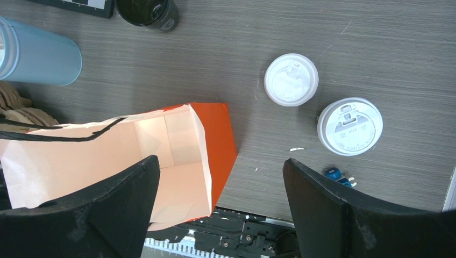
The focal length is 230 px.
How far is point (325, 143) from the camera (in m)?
0.361
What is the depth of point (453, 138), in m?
0.419
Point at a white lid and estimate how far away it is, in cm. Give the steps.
Pixel: (292, 73)
Edge pixels: (264, 80), (318, 80)
Size in pixels = 318 - 264 = 54 px
Actual size ~ 9.3 cm
Depth = focal length * actual size / size in pixels = 230 * 9.3 / 54 = 39.6 cm
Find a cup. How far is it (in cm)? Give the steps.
Pixel: (40, 55)
Edge pixels: (37, 82), (41, 29)
Size in pixels = sqrt((41 - 37)**2 + (82 - 29)**2) = 53 px
Actual size ~ 9.8 cm
Depth = focal length * actual size / size in pixels = 230 * 9.8 / 53 = 42.5 cm
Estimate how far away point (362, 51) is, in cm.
42.1
